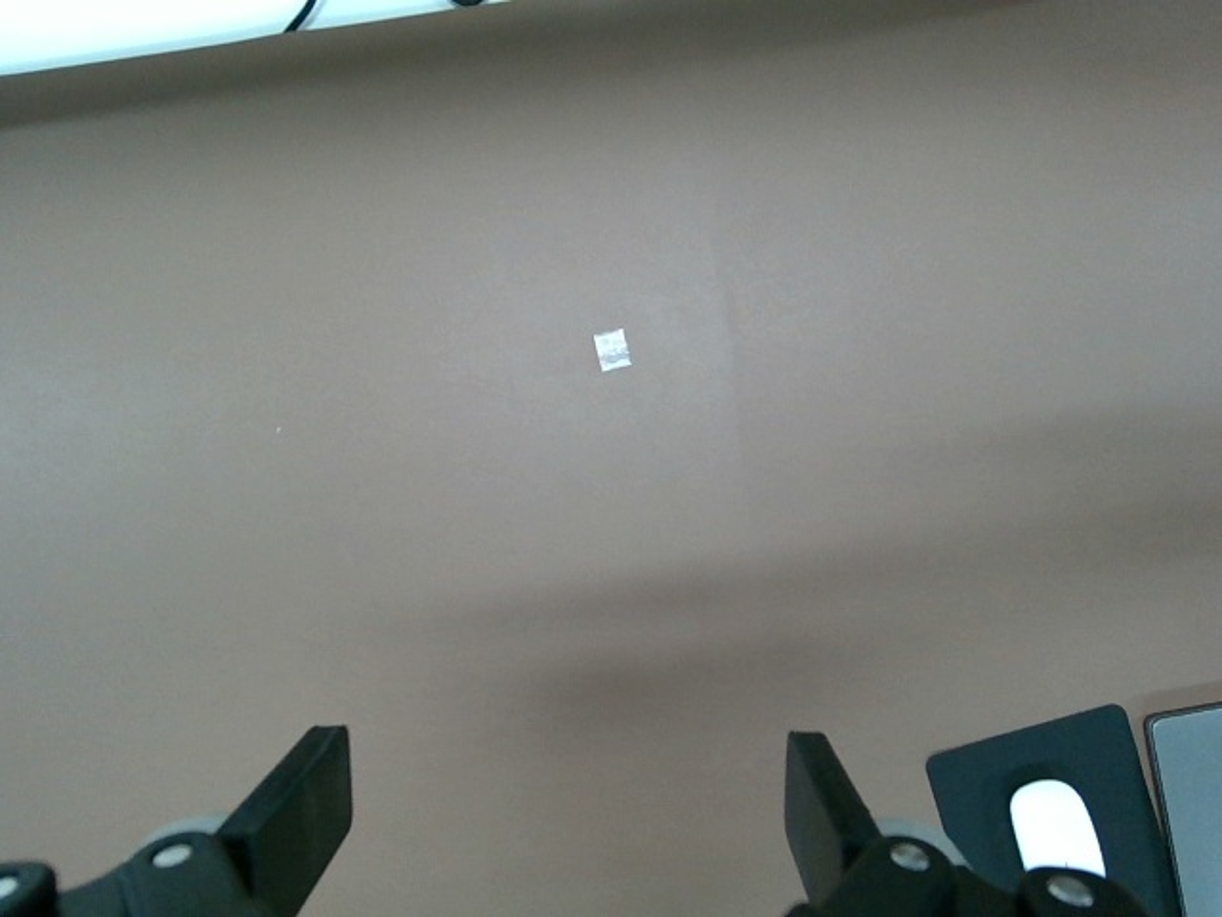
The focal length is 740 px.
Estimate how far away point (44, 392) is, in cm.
60.7
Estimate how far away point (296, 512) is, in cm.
60.3
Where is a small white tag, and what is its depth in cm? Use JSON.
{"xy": [613, 344], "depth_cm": 58.6}
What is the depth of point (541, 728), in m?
0.603
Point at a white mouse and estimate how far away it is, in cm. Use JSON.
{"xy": [1054, 830], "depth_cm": 57.3}
